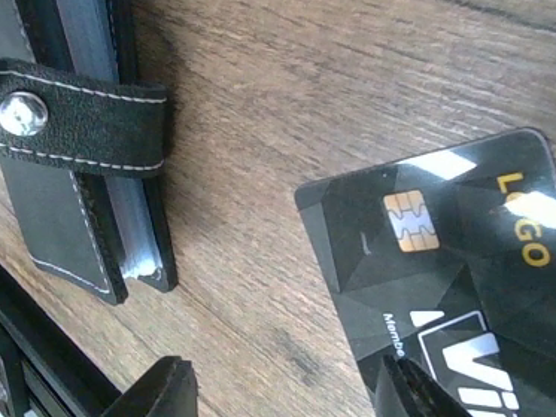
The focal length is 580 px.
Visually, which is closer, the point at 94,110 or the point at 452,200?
the point at 452,200

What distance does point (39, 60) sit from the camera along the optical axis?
0.414 ft

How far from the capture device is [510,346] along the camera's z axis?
0.099m

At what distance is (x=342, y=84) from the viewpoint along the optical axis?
104 mm

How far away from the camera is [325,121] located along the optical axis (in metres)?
0.110

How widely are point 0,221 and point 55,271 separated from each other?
0.118 meters

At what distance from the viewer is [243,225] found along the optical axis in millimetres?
139

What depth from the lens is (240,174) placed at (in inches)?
5.26

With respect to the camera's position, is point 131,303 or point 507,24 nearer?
point 507,24

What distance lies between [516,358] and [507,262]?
0.018 m

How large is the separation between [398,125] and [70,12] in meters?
0.084

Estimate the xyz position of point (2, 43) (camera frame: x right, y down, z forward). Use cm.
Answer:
(-6.5, -3.9, 13.5)

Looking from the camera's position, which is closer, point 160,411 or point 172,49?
point 160,411

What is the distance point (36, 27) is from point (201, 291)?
0.080m

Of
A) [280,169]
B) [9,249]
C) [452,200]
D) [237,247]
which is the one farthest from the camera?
[9,249]

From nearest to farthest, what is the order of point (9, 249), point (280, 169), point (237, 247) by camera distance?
1. point (280, 169)
2. point (237, 247)
3. point (9, 249)

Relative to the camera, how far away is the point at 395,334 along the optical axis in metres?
0.116

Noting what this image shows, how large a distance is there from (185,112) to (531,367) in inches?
3.61

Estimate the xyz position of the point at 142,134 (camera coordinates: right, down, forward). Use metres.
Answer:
(-0.031, -0.017, 0.132)

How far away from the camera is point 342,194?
0.113 metres

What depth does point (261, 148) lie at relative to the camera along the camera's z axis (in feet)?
0.411

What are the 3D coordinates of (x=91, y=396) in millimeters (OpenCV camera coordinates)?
(-88, 89, 279)

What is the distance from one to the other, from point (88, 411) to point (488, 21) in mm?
256
